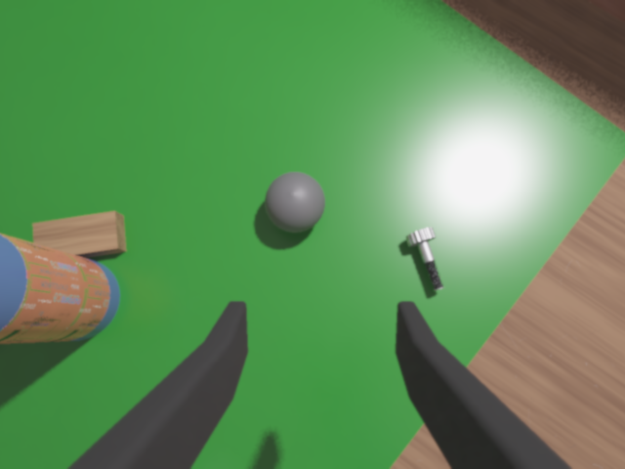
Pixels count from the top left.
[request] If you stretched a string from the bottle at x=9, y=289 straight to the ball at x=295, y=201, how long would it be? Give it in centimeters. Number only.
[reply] 15.3
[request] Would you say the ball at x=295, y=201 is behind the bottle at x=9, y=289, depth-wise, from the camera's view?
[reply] Yes
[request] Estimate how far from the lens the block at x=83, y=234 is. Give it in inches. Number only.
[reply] 13.0
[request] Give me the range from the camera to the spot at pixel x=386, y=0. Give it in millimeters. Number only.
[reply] 369
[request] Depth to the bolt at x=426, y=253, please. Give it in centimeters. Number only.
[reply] 31.7
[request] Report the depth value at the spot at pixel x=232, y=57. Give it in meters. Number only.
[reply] 0.366
